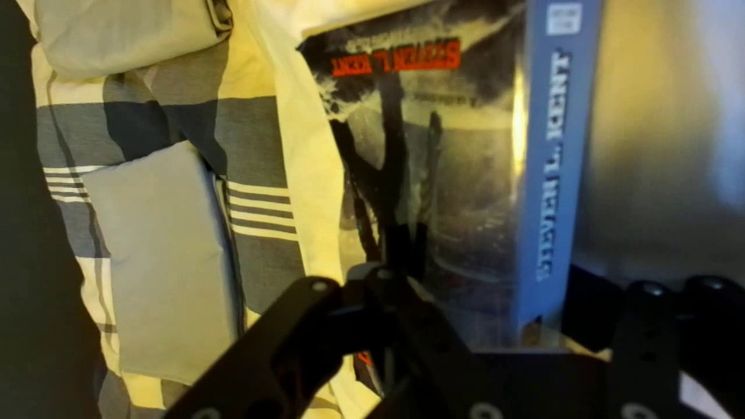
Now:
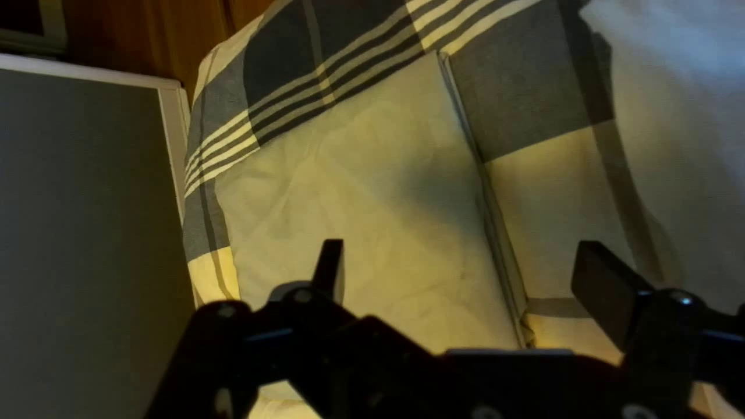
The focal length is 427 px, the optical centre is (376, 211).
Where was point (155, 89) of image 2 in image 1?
out of view
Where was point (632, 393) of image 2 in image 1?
on the gripper
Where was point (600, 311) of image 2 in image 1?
on the gripper
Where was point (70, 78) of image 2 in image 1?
out of view
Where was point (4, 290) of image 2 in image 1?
out of view
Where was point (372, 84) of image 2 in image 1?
out of view
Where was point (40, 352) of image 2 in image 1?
out of view
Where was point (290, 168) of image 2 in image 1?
out of view
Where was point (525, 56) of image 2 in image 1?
out of view
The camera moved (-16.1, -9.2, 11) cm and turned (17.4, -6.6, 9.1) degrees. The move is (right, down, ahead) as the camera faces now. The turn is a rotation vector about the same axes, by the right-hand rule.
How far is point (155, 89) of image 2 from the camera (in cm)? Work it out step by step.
Match in image 1: out of view, so can't triangulate
Depth by eye ≈ 149.2 cm
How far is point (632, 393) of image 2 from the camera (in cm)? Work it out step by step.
Match in image 1: it moves with the camera, so can't triangulate
Depth by eye ≈ 7.3 cm
